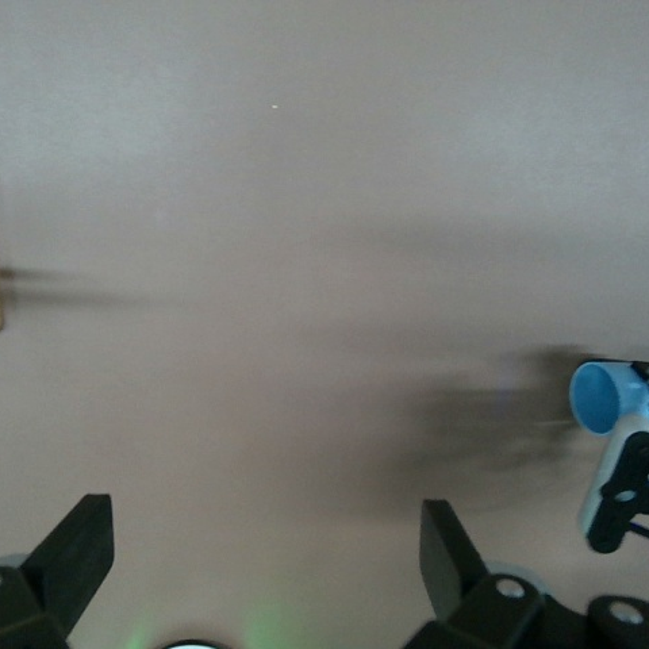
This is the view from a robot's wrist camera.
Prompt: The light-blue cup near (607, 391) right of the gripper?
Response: yep

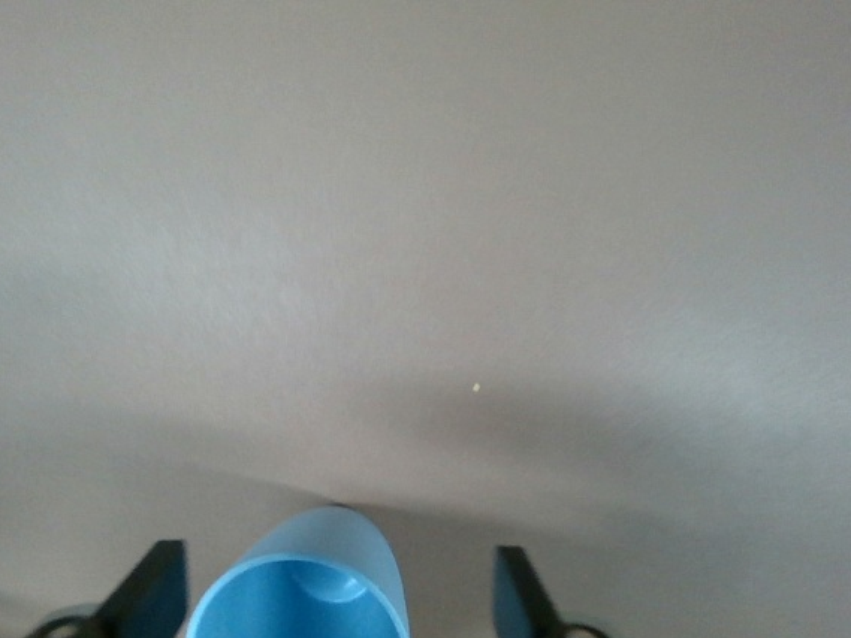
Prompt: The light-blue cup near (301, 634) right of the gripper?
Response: nope

